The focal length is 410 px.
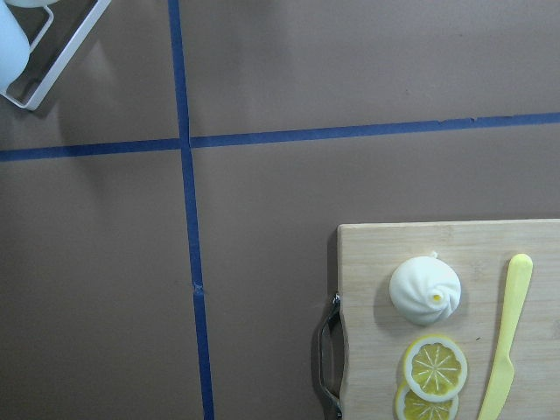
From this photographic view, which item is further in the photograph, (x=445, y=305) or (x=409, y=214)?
(x=409, y=214)

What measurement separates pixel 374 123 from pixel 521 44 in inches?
6.21

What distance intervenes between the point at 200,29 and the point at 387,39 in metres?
0.171

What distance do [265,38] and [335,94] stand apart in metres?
0.081

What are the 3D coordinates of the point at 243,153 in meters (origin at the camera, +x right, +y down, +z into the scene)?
(-0.034, -0.054, 0.373)

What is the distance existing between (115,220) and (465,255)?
319 mm

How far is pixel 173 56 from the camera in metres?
0.369

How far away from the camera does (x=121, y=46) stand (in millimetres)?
367

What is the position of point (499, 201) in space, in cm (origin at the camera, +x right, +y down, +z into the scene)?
(20.5, -1.0, 38.2)

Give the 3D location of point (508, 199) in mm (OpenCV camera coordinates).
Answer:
(214, -13, 382)

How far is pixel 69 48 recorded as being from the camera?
1.185 ft

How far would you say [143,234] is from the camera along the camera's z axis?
37.1 centimetres

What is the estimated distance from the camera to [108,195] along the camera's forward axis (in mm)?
369

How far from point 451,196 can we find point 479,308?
105 mm

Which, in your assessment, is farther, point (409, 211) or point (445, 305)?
point (409, 211)

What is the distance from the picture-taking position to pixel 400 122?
377 millimetres

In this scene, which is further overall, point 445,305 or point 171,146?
point 171,146

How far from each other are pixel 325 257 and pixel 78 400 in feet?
0.863

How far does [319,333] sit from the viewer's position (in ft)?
1.245

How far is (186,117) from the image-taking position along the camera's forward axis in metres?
0.370

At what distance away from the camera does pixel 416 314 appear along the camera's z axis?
1.112 ft
